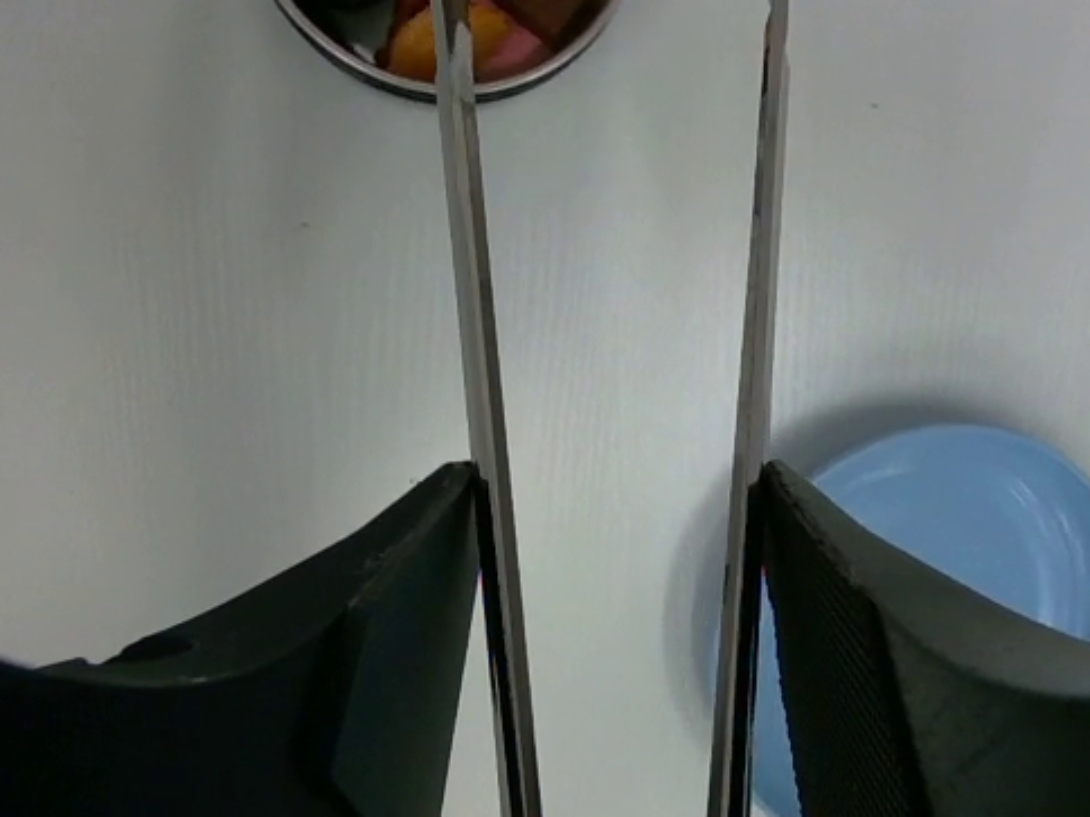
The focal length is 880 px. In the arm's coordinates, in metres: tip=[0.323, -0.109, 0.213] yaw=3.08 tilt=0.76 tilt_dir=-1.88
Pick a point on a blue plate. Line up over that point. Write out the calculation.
Blue plate: pixel (985, 503)
Where the gripper would land: (505, 351)
Offset right in the image: about 0.209 m
Offset up in the image: about -0.073 m
Image right, in the arm's axes = (cos(yaw), sin(yaw)) = (cos(3.08), sin(3.08)) = (-0.998, 0.062)
Image up, in the arm's axes = (-sin(yaw), cos(yaw)) = (-0.062, -0.998)
Move = offset right * image right + offset up * image up = 0.209 * (-0.998, 0.062) + (-0.073) * (-0.062, -0.998) = (-0.204, 0.086) m
New position = tip + move = (0.323, -0.109) + (-0.204, 0.086) = (0.119, -0.023) m
Distance to move = sqrt((-0.204)^2 + 0.086^2) = 0.221 m
Lined up before moving (within 0.02 m)? 0.221 >= 0.02, so no
